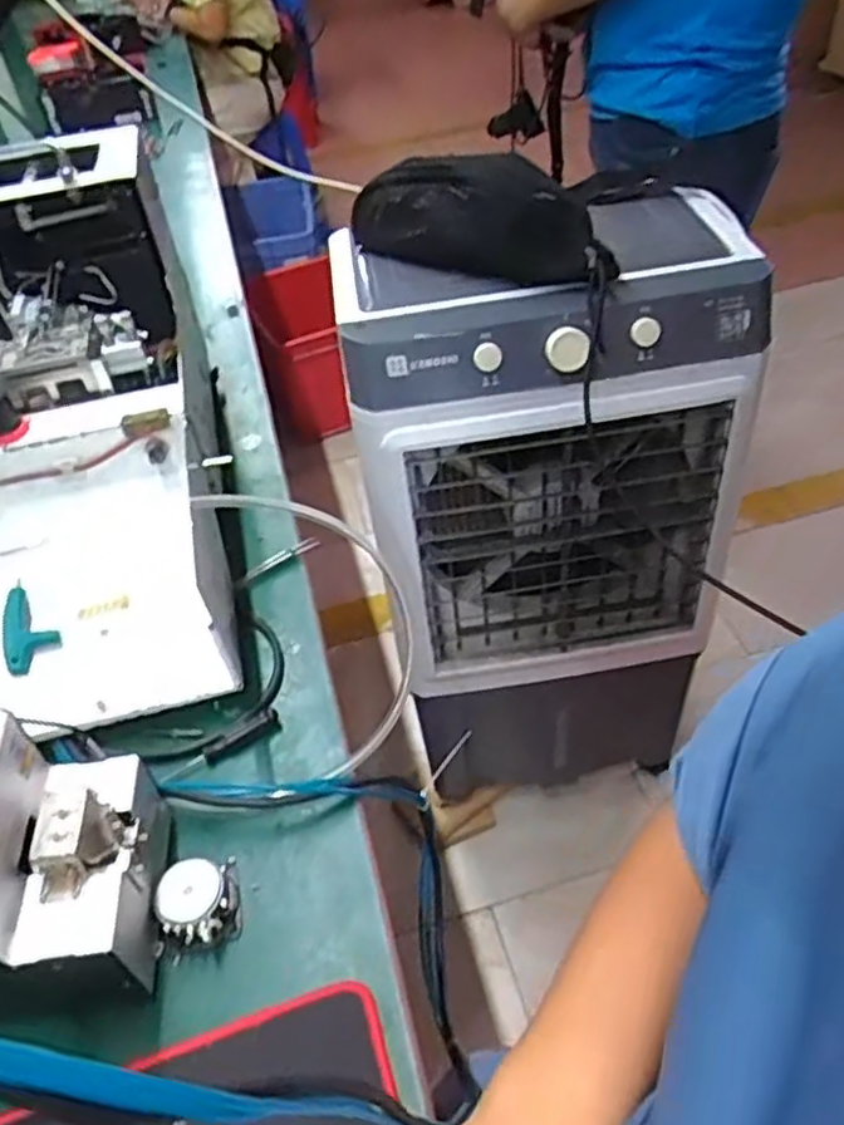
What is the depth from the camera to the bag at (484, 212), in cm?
82.2
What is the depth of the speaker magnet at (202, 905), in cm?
52.9
